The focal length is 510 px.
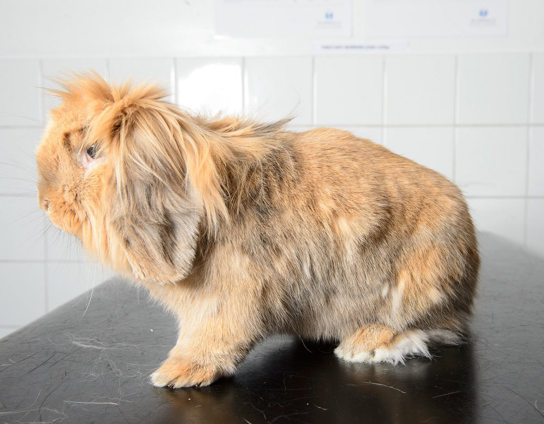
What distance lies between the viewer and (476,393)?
72 centimetres

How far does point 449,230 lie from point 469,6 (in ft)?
5.12

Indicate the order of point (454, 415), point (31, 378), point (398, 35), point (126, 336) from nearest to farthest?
1. point (454, 415)
2. point (31, 378)
3. point (126, 336)
4. point (398, 35)

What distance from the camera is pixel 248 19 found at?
2104 mm

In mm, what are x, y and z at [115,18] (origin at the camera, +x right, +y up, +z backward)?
(-655, 811, -2127)

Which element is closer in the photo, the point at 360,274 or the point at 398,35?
the point at 360,274

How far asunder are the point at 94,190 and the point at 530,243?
2022 mm

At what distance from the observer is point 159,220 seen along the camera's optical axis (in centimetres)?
70

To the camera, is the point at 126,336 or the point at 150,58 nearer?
the point at 126,336

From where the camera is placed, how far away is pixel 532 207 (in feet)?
7.09

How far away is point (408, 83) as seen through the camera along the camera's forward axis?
210 centimetres

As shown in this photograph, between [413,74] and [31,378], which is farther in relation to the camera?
[413,74]

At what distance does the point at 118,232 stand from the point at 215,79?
61.5 inches

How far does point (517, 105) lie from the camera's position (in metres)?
2.10

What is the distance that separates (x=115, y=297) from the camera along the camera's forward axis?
4.35ft

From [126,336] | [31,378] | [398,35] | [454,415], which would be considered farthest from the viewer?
[398,35]

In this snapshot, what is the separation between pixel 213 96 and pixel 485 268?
127 centimetres

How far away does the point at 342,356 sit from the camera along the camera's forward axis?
85 centimetres

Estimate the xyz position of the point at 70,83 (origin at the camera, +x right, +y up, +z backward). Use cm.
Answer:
(-32, 20, -80)

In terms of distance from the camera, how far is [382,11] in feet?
6.77

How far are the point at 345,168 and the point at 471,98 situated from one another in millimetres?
1530

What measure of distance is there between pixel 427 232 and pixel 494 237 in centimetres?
141

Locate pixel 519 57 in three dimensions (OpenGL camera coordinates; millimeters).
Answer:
(1008, 628, -2072)
